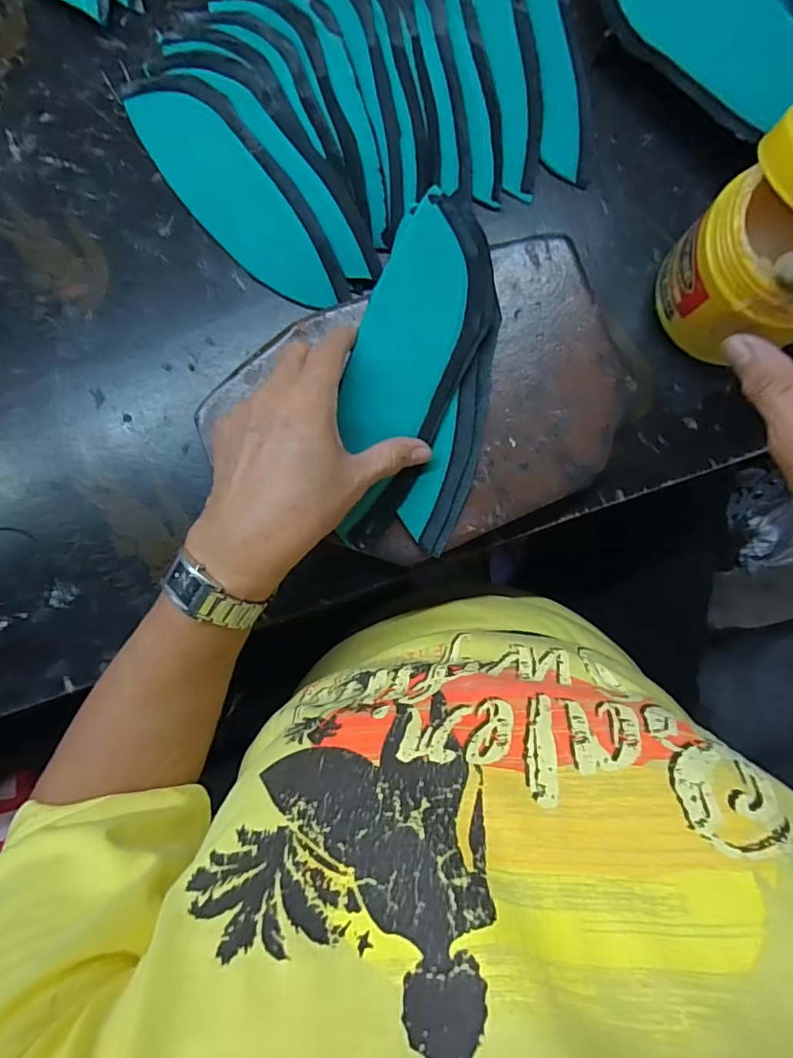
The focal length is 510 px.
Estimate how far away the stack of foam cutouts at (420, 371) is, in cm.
32.0
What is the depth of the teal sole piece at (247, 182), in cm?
35.3
